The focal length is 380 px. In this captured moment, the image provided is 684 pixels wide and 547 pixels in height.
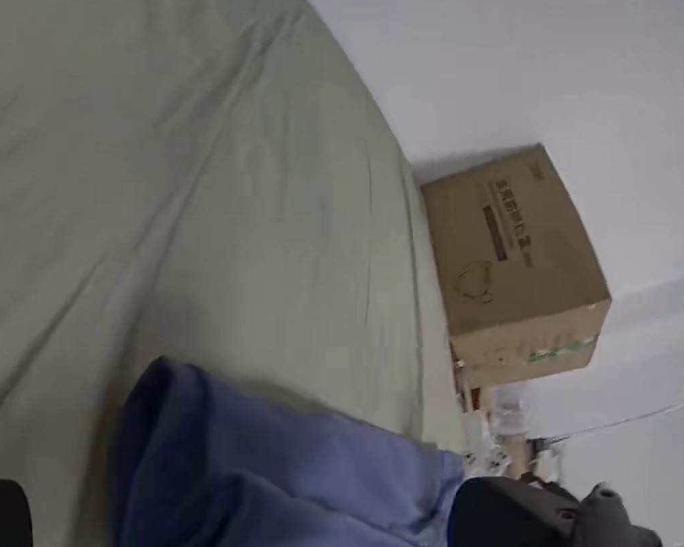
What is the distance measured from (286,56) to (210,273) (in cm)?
39.5

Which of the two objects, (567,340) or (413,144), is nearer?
(567,340)

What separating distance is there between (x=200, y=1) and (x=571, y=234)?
112.4cm

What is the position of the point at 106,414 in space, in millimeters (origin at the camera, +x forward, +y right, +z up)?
(125, -92, -57)

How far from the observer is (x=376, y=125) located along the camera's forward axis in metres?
0.940

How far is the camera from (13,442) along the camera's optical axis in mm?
86

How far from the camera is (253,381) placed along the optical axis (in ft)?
0.730

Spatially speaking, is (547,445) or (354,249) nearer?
(354,249)

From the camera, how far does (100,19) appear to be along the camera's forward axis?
0.583 feet

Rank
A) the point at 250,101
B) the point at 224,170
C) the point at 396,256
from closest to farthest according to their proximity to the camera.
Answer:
1. the point at 224,170
2. the point at 250,101
3. the point at 396,256

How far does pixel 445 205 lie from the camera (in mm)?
1324

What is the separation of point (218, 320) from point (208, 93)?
0.180 meters

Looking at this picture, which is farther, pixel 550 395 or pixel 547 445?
pixel 547 445

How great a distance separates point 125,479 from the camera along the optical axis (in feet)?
0.388

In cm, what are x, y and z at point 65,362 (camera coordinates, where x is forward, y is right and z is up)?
(11.5, -10.3, -3.3)

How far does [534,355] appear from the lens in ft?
3.876

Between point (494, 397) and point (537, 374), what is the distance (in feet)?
1.122

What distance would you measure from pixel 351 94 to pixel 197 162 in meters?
0.633

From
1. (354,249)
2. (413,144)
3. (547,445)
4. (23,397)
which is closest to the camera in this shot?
(23,397)

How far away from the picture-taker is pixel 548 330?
104.7cm

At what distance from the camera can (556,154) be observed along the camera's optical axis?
4.203 ft

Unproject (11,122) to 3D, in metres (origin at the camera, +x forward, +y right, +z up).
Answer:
(0.114, -0.135, 0.071)

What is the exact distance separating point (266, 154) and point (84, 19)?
18.5 centimetres
